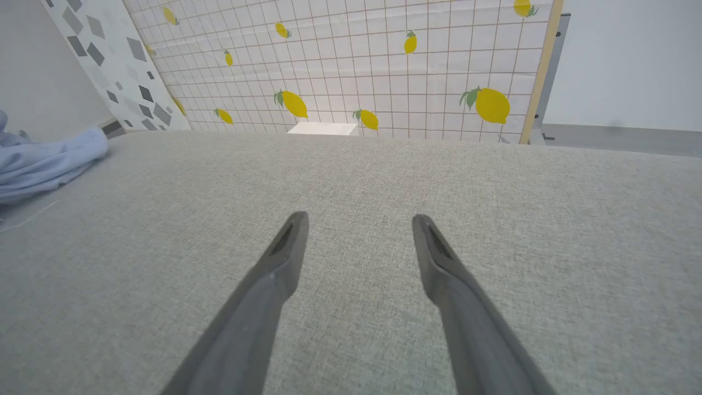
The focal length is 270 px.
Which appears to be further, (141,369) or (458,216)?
(458,216)

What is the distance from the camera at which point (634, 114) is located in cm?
72.1

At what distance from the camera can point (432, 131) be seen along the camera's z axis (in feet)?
2.579

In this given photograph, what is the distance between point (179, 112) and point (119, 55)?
305mm

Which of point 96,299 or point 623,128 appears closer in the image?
point 96,299

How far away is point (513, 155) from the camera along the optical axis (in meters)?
0.232

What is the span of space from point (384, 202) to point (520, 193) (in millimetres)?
95

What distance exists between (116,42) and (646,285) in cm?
151.1

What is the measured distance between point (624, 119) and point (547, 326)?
97.4 cm

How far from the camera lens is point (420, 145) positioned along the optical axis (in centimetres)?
26.9

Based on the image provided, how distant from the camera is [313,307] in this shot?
139mm

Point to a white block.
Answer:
(322,128)

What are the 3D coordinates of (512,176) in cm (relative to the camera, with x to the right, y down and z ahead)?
(12.4, -1.5, 20.5)

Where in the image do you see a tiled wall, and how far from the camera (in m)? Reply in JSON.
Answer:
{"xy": [384, 54], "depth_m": 0.702}

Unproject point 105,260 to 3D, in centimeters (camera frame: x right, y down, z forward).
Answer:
(-17.9, 4.7, 19.0)

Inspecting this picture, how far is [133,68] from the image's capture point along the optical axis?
3.466ft

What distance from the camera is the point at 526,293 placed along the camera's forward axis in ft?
0.421

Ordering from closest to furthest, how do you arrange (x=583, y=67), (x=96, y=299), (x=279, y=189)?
1. (x=96, y=299)
2. (x=279, y=189)
3. (x=583, y=67)

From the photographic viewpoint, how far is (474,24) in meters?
0.590
